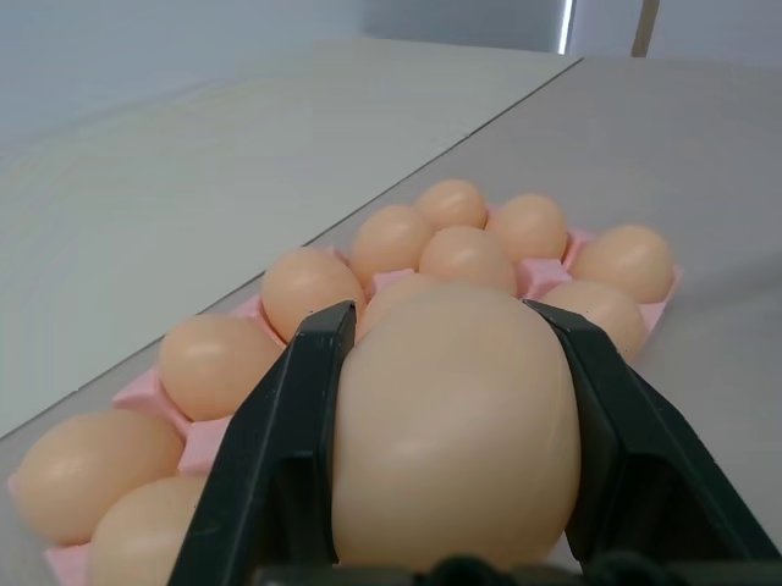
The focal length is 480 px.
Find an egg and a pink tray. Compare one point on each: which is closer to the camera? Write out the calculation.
Egg: pixel (451, 427), depth: about 6.2 cm
Pink tray: pixel (153, 397), depth: about 16.2 cm
Depths: 6.2 < 16.2
Closer to the camera: egg
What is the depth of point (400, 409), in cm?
6.5
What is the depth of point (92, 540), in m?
0.117
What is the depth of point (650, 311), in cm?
19.1
